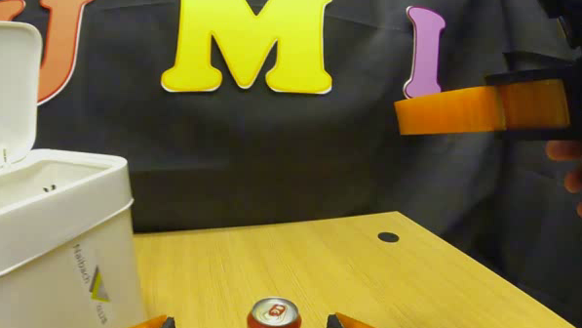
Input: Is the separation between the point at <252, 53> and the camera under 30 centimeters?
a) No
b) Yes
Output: a)
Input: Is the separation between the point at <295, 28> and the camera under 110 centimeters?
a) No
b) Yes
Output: b)
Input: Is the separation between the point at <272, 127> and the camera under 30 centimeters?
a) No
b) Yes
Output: a)
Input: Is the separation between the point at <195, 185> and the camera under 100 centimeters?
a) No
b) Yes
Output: b)
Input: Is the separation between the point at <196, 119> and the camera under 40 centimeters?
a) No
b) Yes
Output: a)
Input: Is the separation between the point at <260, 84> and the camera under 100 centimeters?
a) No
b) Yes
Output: b)
